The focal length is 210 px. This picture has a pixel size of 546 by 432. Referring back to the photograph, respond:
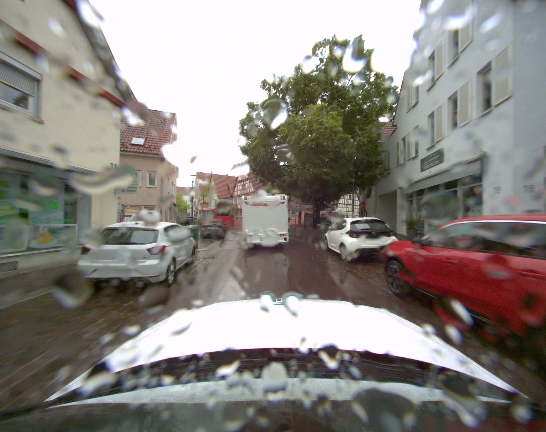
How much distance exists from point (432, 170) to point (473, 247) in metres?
8.22

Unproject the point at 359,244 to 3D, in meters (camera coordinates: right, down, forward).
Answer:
(2.73, 0.89, 6.71)

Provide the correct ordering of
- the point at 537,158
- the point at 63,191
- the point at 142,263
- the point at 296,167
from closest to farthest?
the point at 142,263, the point at 537,158, the point at 63,191, the point at 296,167

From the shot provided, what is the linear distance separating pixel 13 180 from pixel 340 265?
32.5 ft

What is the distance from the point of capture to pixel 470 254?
8.31 feet

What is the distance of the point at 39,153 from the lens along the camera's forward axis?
6.06m

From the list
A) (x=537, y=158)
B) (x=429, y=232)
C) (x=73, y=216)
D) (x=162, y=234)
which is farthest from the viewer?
(x=73, y=216)

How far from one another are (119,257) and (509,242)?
6.15 m

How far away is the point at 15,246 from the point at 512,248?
1008 centimetres

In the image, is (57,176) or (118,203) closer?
(57,176)

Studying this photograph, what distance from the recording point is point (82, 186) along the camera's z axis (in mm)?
7497

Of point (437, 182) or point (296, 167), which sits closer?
point (437, 182)

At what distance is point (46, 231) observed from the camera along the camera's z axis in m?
6.24

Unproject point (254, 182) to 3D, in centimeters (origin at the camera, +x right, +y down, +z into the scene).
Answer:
(-290, -539, 3490)

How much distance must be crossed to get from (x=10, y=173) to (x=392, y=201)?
19285 mm

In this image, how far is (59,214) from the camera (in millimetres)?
6959

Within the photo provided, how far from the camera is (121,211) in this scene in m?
9.36

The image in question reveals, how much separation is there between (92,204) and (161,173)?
11.2m

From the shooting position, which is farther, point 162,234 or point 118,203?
point 118,203

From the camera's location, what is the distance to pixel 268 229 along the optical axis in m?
10.2

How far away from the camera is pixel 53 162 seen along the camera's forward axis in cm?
612

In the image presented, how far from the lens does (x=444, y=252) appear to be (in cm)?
289

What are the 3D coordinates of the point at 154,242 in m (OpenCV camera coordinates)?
(-2.51, 0.55, 4.61)
